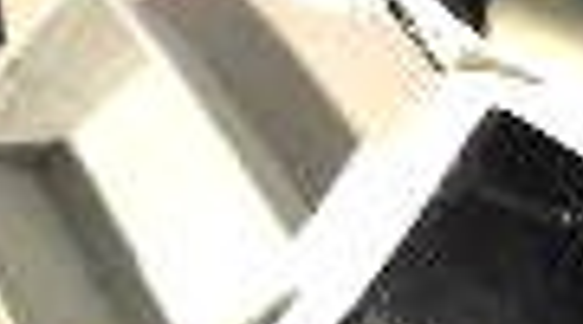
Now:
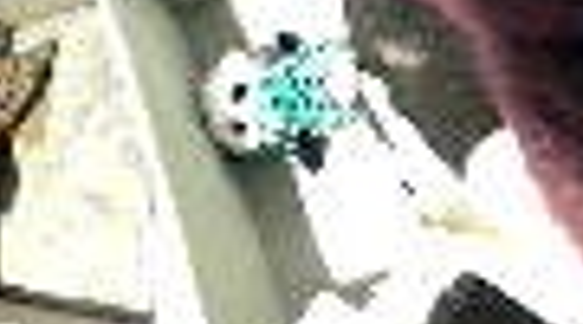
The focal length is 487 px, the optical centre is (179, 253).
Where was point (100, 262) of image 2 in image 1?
out of view
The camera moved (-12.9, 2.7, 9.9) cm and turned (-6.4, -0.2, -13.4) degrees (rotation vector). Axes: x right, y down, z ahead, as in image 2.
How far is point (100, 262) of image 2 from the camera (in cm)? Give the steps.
Same point in image 1: out of view, so can't triangulate
Estimated depth ≈ 90.0 cm
